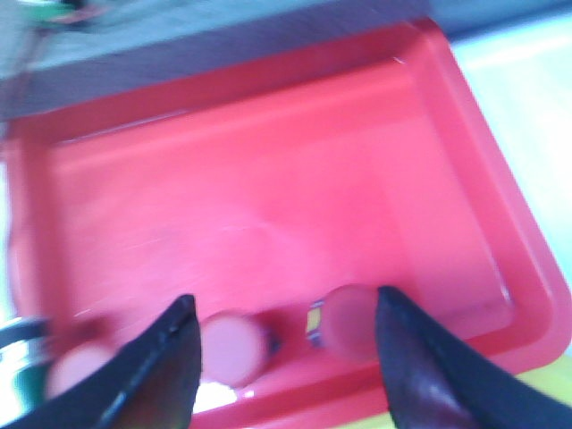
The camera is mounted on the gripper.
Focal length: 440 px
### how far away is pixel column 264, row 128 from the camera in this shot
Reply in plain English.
The depth of pixel column 264, row 128 is 33.6 centimetres.

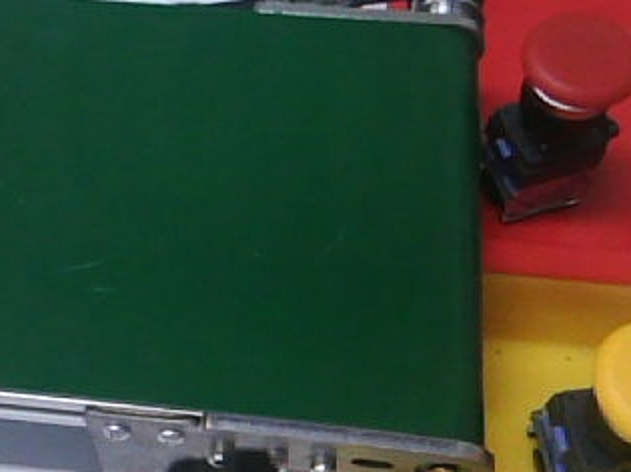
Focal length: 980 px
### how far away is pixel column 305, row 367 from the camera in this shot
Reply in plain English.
The depth of pixel column 305, row 367 is 28.2 centimetres.

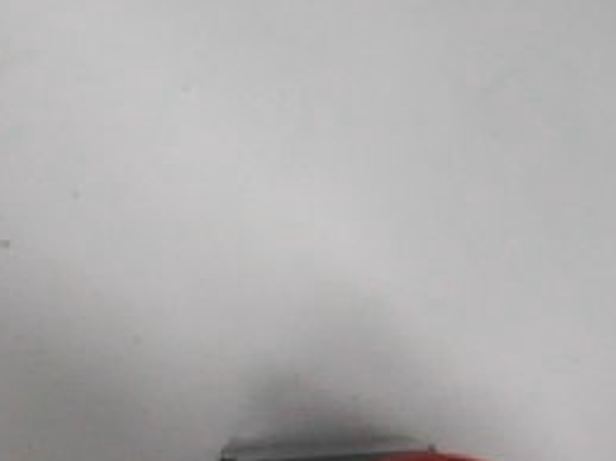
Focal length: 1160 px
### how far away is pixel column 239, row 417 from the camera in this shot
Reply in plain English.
The depth of pixel column 239, row 417 is 20.3 centimetres.

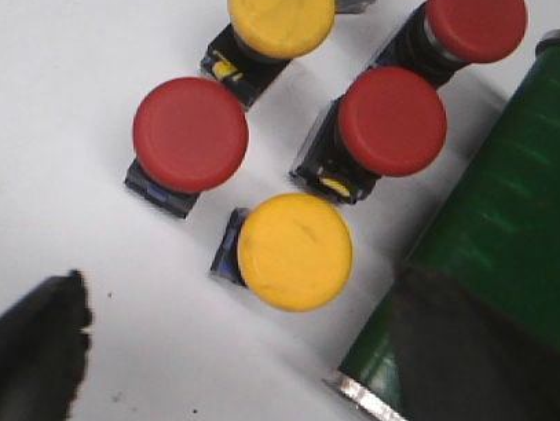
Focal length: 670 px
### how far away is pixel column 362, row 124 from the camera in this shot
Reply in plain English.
The depth of pixel column 362, row 124 is 23.0 centimetres.

